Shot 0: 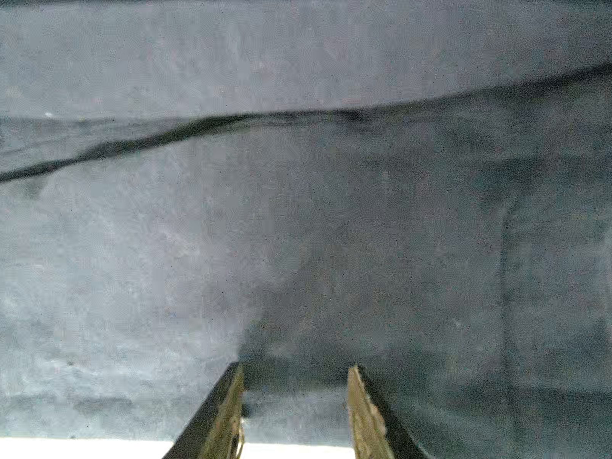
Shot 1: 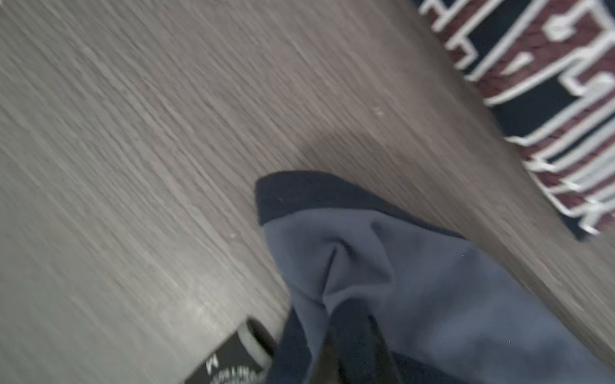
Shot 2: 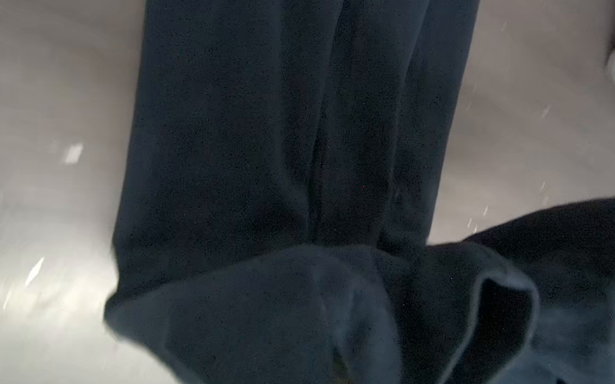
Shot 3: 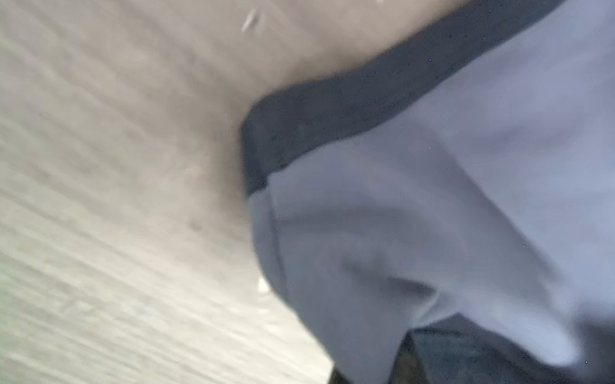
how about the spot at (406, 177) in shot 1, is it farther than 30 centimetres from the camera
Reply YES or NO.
NO.
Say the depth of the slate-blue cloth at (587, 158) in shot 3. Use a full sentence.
Measured from the camera, the slate-blue cloth at (587, 158) in shot 3 is 10.0 centimetres away.
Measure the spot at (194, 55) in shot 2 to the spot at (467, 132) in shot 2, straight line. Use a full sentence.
From the spot at (194, 55) in shot 2 to the spot at (467, 132) in shot 2 it is 22.8 centimetres.
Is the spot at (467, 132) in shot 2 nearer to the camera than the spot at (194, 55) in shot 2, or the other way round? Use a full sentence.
Measured from the camera, the closer of the spot at (194, 55) in shot 2 and the spot at (467, 132) in shot 2 is the spot at (194, 55) in shot 2.
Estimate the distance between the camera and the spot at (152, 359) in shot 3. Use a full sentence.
Measured from the camera, the spot at (152, 359) in shot 3 is 13.8 centimetres away.
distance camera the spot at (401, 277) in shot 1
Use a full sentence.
The distance from the camera to the spot at (401, 277) in shot 1 is 13.1 centimetres.
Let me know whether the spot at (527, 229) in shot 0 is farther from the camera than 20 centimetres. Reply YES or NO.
NO.
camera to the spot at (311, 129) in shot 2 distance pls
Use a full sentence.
The camera is separated from the spot at (311, 129) in shot 2 by 21.0 centimetres.
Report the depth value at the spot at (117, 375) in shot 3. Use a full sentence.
Measured from the camera, the spot at (117, 375) in shot 3 is 14.0 centimetres away.
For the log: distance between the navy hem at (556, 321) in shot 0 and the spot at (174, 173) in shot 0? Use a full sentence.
The distance of the navy hem at (556, 321) in shot 0 from the spot at (174, 173) in shot 0 is about 13.2 centimetres.
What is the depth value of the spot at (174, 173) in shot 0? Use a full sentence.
The camera sees the spot at (174, 173) in shot 0 at a depth of 8.7 centimetres.
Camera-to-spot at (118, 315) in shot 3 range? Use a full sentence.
The depth at the spot at (118, 315) in shot 3 is 13.1 centimetres.
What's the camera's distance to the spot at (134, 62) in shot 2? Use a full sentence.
The spot at (134, 62) in shot 2 is at a depth of 17.8 centimetres.
